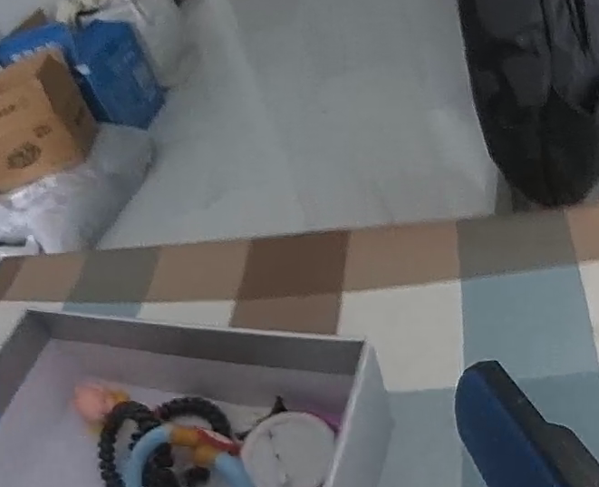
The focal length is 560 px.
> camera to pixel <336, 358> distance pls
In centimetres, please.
21cm from the camera.
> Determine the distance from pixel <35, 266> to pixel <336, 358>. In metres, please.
Roughly 0.29m.
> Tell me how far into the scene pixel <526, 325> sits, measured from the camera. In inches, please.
Looks like 10in.
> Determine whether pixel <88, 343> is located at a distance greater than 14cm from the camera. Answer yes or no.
yes
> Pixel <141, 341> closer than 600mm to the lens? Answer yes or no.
yes
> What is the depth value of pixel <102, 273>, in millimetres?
That's 372mm.
